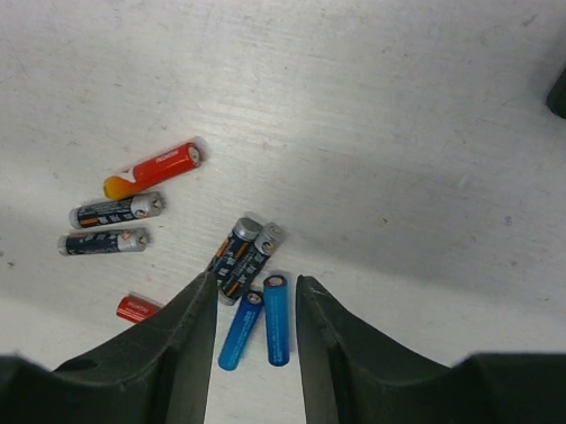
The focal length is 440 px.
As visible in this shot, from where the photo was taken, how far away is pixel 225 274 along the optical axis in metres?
0.18

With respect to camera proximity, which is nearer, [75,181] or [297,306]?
[297,306]

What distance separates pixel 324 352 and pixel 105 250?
0.14m

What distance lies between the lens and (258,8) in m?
0.15

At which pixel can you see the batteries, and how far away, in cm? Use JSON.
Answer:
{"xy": [243, 263], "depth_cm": 17.8}

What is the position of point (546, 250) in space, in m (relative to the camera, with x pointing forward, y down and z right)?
(0.160, 0.014, 0.093)

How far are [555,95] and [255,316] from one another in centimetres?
13.5

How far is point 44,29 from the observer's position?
0.541ft

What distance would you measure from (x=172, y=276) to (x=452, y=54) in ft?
0.47

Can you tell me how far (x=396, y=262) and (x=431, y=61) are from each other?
0.07 meters

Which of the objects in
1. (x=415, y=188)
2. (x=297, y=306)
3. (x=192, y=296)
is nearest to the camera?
(x=192, y=296)

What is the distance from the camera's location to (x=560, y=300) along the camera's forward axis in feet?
0.55

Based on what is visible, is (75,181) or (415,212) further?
(75,181)

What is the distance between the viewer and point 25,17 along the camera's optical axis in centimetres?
16.5

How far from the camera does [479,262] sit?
167 mm

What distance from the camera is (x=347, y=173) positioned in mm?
163

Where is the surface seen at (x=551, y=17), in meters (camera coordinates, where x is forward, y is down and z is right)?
(0.132, -0.056, 0.077)

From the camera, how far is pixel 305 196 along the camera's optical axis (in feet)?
0.56
